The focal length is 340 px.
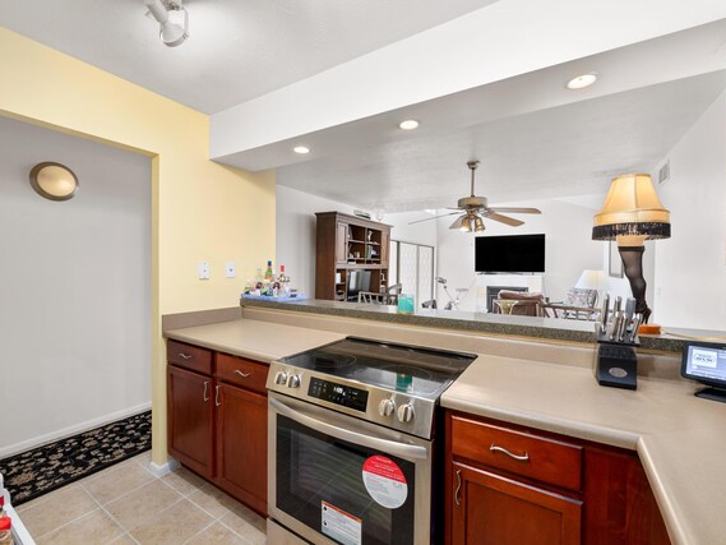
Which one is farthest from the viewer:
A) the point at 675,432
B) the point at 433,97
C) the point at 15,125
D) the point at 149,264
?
the point at 149,264

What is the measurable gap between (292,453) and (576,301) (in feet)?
19.7

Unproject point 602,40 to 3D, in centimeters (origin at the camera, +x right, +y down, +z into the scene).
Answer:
(81, -79, 115)

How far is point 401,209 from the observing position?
6076mm

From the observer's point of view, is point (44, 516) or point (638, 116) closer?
point (44, 516)

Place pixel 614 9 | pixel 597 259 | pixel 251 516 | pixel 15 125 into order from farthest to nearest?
pixel 597 259 > pixel 15 125 > pixel 251 516 > pixel 614 9

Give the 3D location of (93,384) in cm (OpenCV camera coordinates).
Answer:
(-207, 86, 255)

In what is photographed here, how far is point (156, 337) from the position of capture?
2.08 m

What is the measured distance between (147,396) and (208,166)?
6.77 ft

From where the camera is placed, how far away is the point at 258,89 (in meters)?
1.97

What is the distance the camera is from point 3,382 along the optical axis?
2.11m

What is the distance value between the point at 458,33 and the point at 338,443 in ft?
5.62

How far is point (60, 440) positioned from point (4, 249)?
1364 millimetres

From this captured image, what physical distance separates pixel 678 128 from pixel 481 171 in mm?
1511

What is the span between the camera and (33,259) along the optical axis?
222 cm

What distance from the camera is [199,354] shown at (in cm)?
186

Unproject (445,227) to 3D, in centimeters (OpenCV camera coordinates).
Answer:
(193, -104, 787)

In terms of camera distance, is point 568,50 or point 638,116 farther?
point 638,116

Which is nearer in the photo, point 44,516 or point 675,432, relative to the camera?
point 675,432

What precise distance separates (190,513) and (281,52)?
2.38m

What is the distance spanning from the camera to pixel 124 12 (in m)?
1.37

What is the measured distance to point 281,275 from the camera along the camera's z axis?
2.73 m

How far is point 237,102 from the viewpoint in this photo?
2.13 metres
